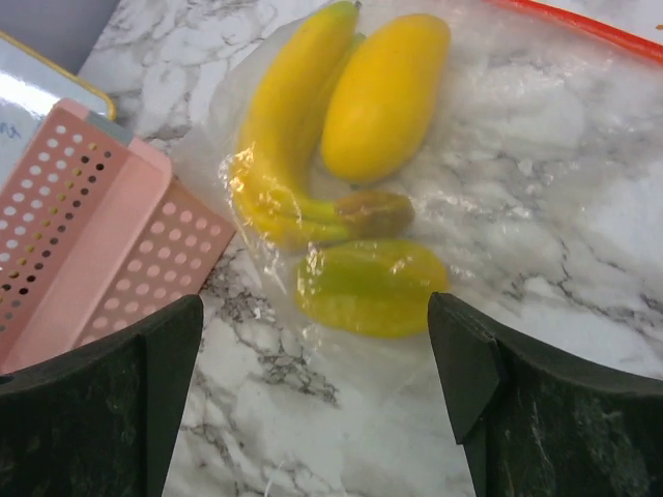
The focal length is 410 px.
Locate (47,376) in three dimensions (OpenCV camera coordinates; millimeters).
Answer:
(-53, 23, 75)

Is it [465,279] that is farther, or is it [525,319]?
[465,279]

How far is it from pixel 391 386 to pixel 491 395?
0.157 meters

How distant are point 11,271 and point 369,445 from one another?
0.388 metres

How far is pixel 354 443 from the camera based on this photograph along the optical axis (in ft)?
0.796

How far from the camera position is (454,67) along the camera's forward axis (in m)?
0.288

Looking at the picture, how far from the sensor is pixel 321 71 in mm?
269

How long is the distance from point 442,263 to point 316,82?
0.143 meters

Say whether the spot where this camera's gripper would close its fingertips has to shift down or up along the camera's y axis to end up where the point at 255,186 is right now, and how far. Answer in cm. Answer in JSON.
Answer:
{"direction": "up", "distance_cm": 5.7}

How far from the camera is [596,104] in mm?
238

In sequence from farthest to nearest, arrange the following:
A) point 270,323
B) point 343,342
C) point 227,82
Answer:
point 227,82, point 270,323, point 343,342

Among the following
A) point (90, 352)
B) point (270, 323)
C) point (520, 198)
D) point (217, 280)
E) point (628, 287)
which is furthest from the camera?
point (217, 280)

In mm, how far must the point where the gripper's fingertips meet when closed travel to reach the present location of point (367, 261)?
74

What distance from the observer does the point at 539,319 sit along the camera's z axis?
0.218m

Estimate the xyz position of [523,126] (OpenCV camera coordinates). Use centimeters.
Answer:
(11.9, -7.7, 25.3)

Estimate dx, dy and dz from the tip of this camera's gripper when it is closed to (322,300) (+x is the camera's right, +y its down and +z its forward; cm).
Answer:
(0.1, 0.9, 7.3)

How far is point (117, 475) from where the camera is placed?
0.088 meters

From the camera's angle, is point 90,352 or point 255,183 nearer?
point 90,352

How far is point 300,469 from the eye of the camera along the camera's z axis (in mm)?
253

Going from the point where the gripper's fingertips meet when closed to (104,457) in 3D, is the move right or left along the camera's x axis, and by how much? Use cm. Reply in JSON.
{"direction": "left", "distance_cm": 4.0}

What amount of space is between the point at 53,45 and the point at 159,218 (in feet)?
1.516

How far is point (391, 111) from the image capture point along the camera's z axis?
24.3 cm

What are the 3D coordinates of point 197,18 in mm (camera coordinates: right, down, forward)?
(-155, -264, 459)

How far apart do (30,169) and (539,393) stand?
44.8 cm

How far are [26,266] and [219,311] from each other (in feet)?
0.777

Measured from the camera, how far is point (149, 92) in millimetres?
456

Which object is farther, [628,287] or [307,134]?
[307,134]
